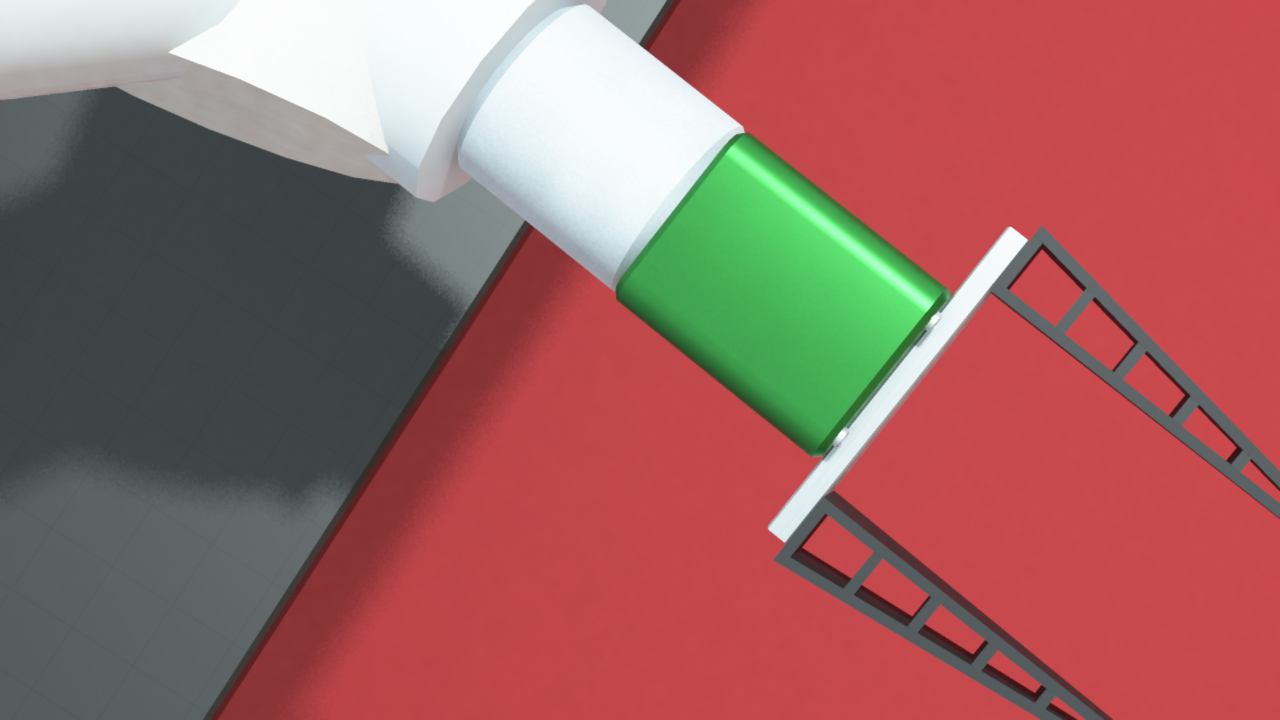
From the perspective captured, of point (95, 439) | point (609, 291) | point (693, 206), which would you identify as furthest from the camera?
point (609, 291)

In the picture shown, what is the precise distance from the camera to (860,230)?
540 millimetres

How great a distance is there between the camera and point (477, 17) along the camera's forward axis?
21.30 inches

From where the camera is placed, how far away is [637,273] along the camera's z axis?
1.790 feet

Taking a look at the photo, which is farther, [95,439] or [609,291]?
[609,291]

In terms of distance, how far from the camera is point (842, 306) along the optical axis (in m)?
0.54

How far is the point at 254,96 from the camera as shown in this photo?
0.55 m

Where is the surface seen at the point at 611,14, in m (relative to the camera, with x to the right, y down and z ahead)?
(-0.010, -0.119, 0.813)

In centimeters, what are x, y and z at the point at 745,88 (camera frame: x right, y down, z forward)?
(6.4, -16.5, 143.6)

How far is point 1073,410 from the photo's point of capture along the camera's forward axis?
142.7cm

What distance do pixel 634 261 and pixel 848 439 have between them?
2.56 inches

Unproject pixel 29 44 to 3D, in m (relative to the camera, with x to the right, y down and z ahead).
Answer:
(-0.128, -0.066, 0.496)

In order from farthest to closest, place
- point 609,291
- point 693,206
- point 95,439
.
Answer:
point 609,291 > point 95,439 > point 693,206

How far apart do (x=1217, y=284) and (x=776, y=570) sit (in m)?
0.32

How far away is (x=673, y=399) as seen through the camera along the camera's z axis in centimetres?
141.5

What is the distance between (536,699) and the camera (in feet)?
4.57

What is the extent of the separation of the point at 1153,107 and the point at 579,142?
3.159ft

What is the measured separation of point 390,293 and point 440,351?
2.6 centimetres

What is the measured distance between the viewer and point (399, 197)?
2.636ft

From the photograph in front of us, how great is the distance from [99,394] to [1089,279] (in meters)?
0.38

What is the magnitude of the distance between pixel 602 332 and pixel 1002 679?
874 millimetres

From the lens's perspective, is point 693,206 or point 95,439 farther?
point 95,439
